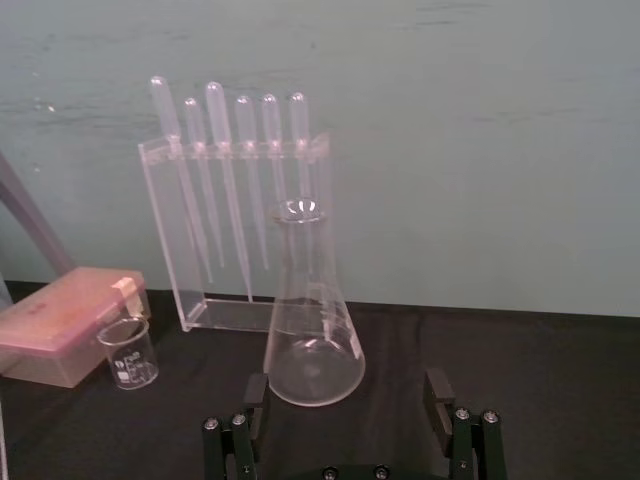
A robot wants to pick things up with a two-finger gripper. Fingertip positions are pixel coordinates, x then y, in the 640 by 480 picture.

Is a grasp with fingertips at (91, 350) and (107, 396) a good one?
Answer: No

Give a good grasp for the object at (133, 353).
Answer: [[95, 371], [167, 343]]

